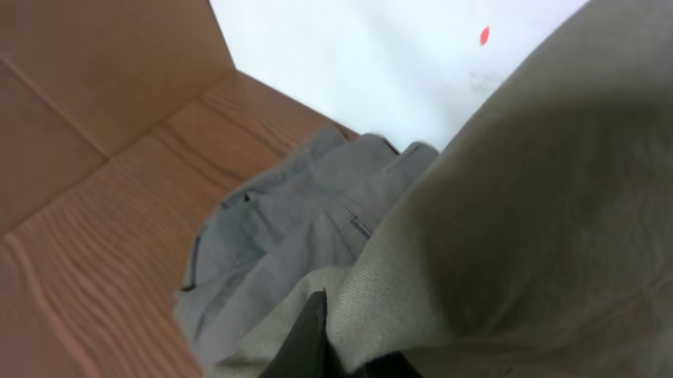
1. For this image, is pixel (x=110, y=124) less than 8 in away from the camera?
no
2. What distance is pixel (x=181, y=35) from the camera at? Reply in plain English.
I'd estimate 16.4 in.
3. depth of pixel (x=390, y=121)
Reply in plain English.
Around 13.1 in.
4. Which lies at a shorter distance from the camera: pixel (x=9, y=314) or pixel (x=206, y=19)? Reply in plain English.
Pixel (x=9, y=314) is nearer the lens.
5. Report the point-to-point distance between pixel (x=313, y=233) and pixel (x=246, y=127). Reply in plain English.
~8.6 in
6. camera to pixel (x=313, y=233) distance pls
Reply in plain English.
The depth is 11.2 in.
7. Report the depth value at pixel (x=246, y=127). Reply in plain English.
Depth: 17.3 in.
